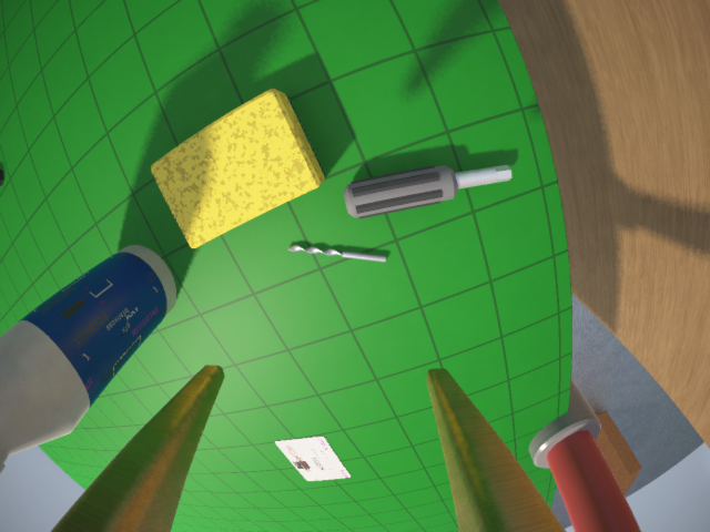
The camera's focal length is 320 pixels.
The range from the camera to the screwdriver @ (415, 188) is 16.5 centimeters.
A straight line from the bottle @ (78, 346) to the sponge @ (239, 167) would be 12.7 centimeters long.
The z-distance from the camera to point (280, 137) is 14.8 centimeters.
